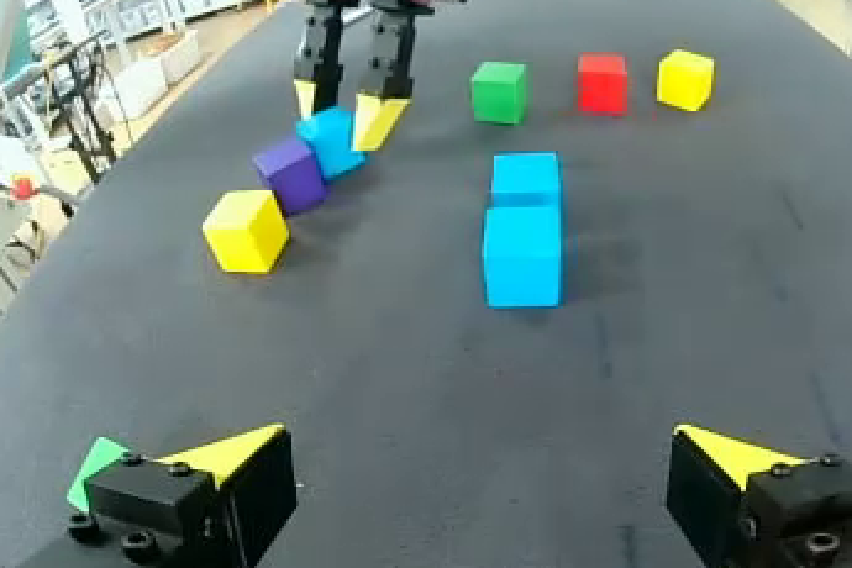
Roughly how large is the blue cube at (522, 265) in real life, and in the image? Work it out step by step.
Real span ≈ 4.2 cm
Endpoints: (522, 206), (522, 307)
Span in pixels = 307 - 206 = 101 px
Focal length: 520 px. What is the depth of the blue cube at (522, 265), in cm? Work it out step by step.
Depth = focal length * real span / span in pixels = 520 * 4.2 / 101 = 21.6 cm
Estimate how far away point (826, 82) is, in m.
0.363
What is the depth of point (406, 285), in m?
0.232
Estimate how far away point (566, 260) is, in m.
0.236
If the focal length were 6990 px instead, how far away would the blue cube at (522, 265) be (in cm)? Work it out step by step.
Depth = focal length * real span / span in pixels = 6990 * 4.2 / 101 = 290.7 cm
